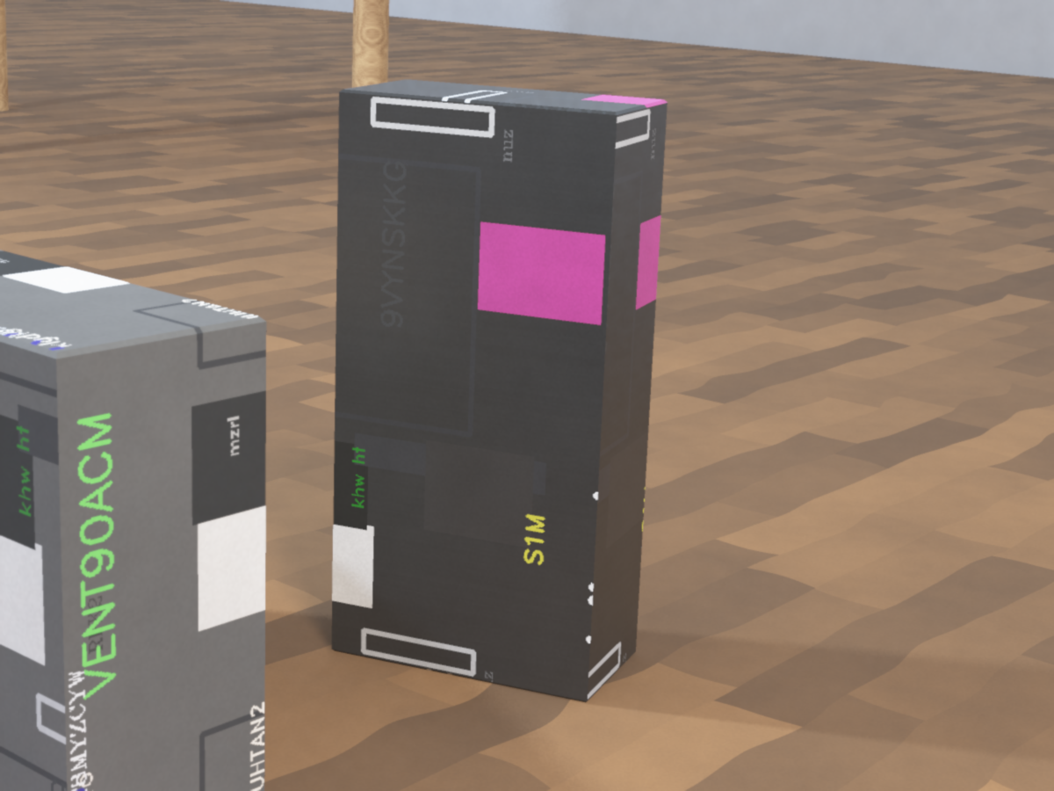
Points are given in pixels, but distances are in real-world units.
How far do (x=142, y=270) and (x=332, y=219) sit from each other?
235 millimetres

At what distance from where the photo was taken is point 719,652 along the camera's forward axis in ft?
1.95

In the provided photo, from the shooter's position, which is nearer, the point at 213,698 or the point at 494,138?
the point at 213,698

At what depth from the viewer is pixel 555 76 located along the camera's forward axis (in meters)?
2.56

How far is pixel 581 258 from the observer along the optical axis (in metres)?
0.52

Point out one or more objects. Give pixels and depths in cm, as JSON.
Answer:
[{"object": "box", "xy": [494, 379], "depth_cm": 54.0}]

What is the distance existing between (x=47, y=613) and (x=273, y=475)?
1.557ft

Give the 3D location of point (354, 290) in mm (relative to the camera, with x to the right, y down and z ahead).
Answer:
(-51, -31, 552)

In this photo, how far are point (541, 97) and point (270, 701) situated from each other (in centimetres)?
19.1

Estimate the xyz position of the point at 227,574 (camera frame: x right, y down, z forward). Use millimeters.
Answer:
(-49, 29, 305)

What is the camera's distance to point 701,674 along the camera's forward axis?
0.58 m

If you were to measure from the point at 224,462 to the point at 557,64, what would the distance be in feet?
8.21

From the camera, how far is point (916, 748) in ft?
1.74

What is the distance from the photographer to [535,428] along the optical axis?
1.768 ft

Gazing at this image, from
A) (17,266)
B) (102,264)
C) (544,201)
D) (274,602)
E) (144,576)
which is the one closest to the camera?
(144,576)

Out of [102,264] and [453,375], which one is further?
[102,264]

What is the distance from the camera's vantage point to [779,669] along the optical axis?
0.58 m

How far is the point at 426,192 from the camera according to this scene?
21.09 inches
